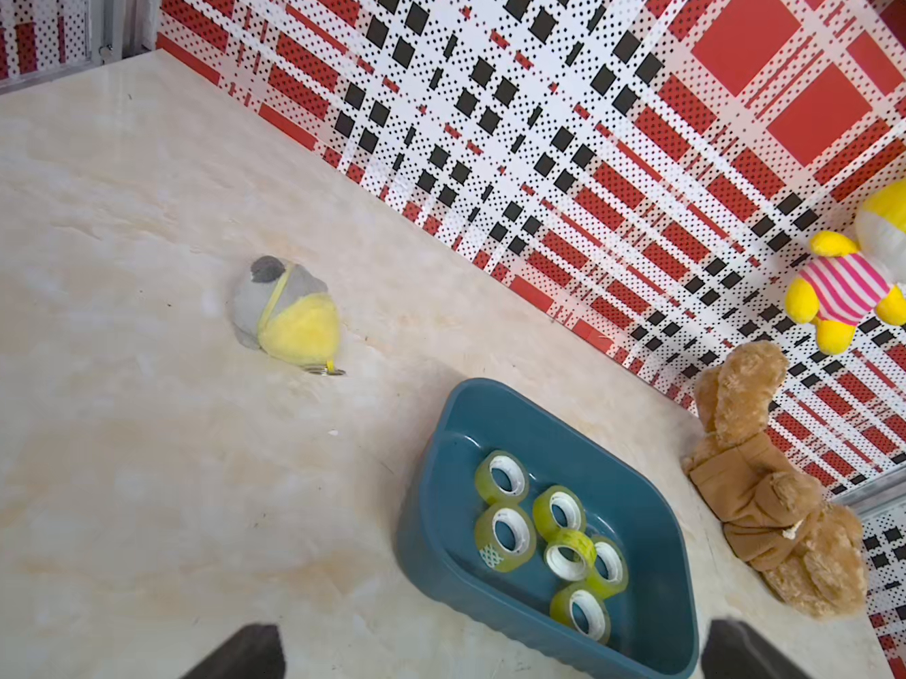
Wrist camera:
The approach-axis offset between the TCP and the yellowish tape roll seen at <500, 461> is 0.273 metres.
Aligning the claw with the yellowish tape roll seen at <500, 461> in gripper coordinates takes 0.009 metres right and 0.152 metres down.
